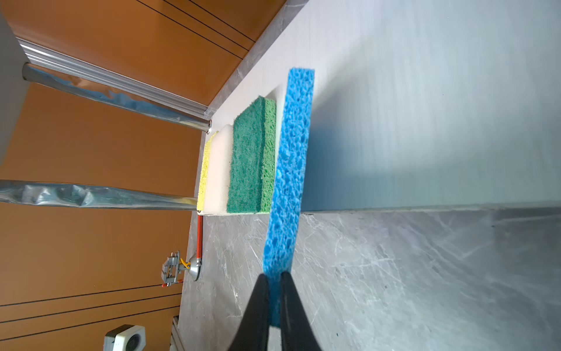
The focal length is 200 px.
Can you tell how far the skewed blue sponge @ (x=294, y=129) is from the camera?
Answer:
about 10.8 centimeters
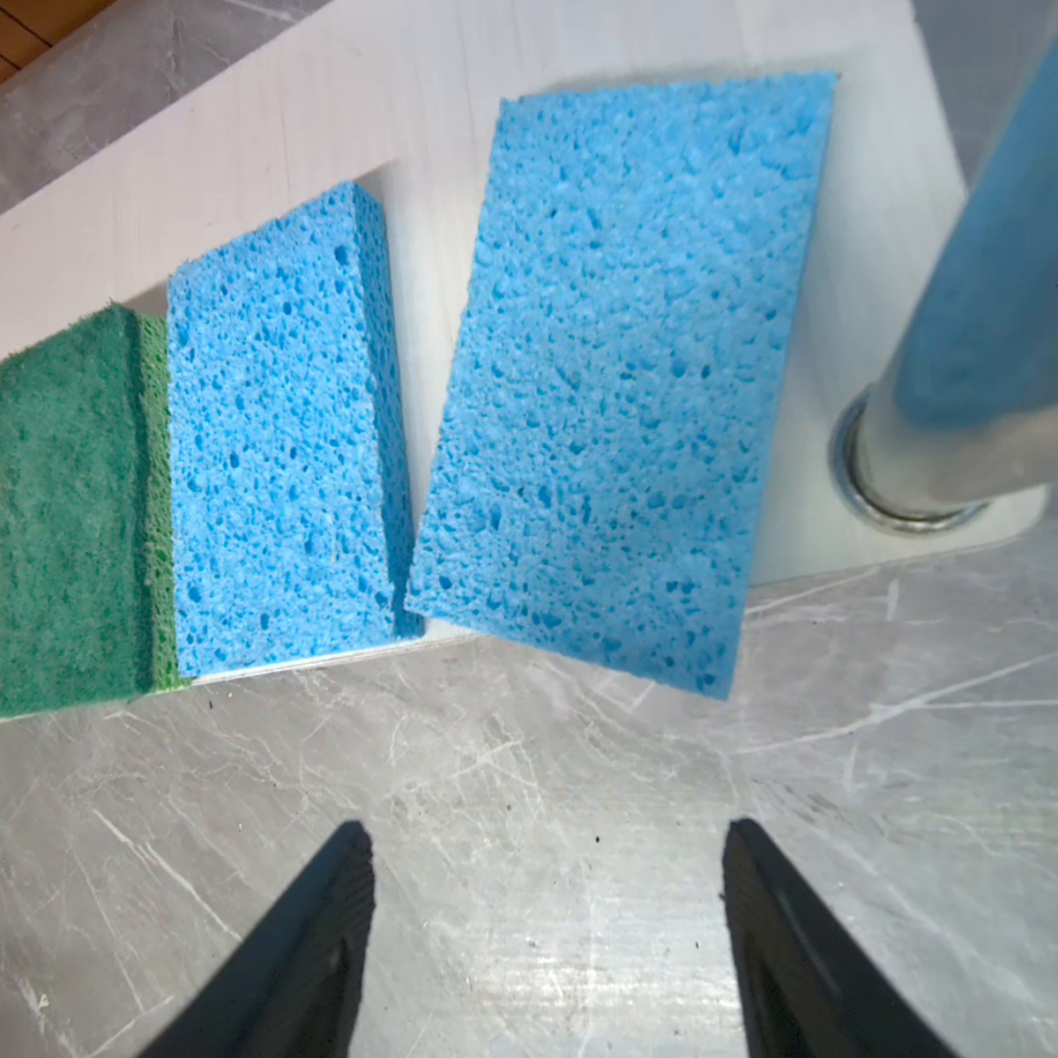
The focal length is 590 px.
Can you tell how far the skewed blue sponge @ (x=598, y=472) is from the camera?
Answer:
about 13.6 centimeters
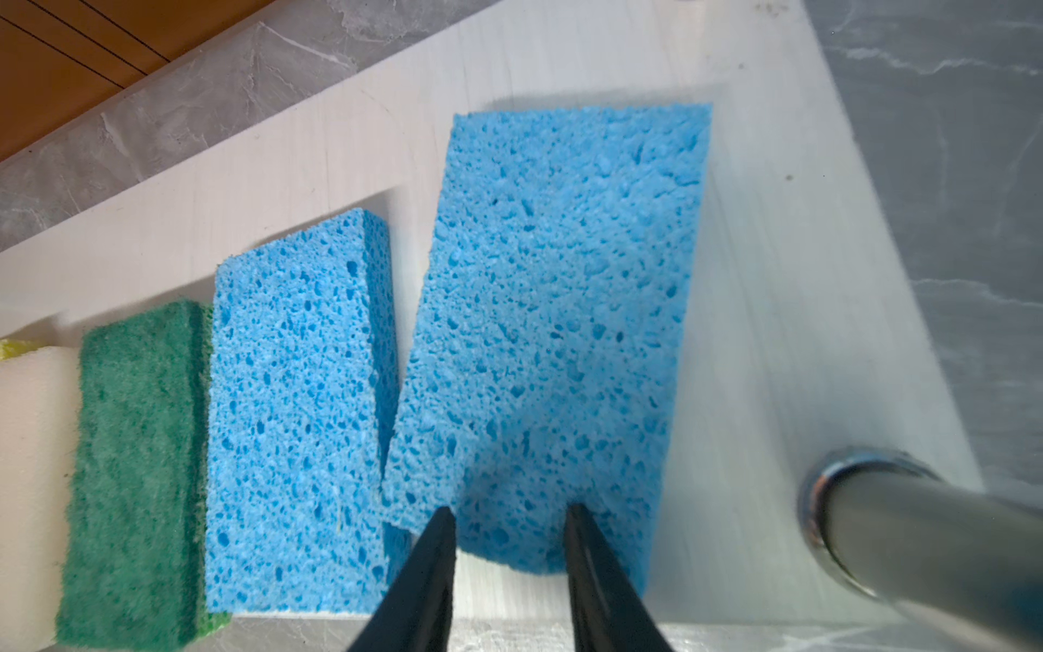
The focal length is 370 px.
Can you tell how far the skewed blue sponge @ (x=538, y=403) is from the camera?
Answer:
about 10.1 centimeters
